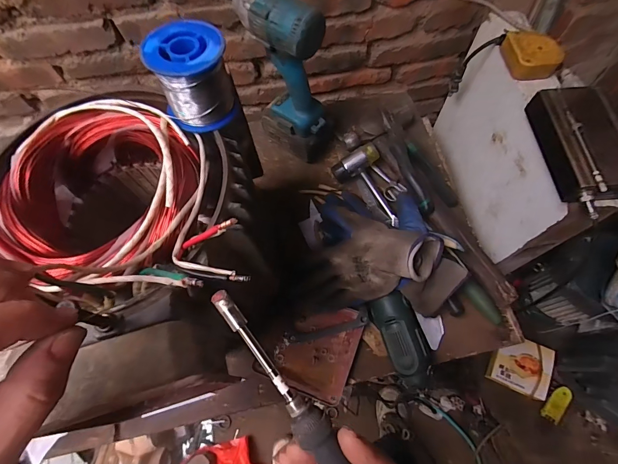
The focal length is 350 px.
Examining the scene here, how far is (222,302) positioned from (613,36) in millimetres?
842

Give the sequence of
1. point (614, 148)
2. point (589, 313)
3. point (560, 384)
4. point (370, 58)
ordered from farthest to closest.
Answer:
point (560, 384), point (589, 313), point (370, 58), point (614, 148)

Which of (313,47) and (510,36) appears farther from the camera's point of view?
(510,36)

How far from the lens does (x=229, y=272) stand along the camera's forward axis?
241mm

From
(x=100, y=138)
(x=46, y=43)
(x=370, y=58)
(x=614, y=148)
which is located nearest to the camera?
(x=100, y=138)

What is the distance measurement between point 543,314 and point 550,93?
902 mm

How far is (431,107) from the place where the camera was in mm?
933

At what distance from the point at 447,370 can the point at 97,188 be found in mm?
1154

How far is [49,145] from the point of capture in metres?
0.303

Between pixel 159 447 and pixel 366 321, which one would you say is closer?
pixel 366 321

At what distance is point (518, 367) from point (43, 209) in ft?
4.149

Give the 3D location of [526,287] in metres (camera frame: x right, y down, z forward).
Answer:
(0.721, 0.184, 1.148)

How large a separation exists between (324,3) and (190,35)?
48.5cm

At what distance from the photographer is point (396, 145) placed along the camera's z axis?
53.4 cm

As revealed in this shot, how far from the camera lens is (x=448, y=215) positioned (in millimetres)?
517

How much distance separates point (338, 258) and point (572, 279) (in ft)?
2.819

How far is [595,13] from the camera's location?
566mm

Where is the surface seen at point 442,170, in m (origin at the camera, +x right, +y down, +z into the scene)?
(0.222, -0.102, 0.575)

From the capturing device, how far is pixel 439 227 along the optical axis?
499mm

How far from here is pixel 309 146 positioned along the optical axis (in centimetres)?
56.5

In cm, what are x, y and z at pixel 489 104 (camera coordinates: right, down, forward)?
(29.6, -20.9, 56.8)

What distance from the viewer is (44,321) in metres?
0.148

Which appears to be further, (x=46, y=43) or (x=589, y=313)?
(x=589, y=313)
